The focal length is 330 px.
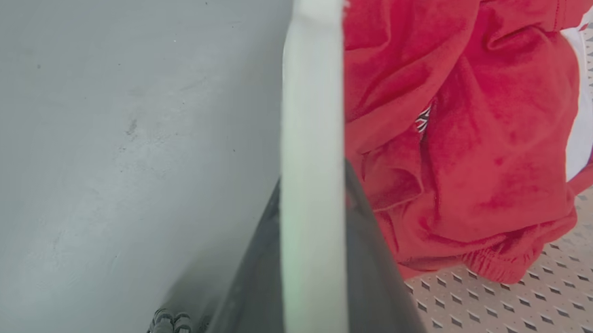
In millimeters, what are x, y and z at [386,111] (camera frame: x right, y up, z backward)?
(53, 33, -192)

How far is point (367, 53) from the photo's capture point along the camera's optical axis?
198 mm

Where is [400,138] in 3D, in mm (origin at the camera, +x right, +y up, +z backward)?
(65, 18, -204)

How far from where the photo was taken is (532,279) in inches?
9.40

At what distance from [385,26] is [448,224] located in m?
0.132

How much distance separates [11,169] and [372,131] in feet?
0.754

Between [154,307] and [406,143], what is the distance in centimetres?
21.4

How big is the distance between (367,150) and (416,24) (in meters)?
0.081

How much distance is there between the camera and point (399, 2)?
0.629ft

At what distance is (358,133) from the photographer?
198 mm

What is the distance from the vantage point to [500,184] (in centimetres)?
20.9

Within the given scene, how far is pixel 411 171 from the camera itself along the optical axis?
199mm

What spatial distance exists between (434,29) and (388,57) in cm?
3.1

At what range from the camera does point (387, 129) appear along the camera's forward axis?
196 millimetres

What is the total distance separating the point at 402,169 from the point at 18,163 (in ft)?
0.799

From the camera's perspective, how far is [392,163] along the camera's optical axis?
201 mm

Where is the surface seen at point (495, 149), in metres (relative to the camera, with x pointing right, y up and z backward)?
(0.125, 0.010, -0.199)

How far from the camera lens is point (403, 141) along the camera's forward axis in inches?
8.04
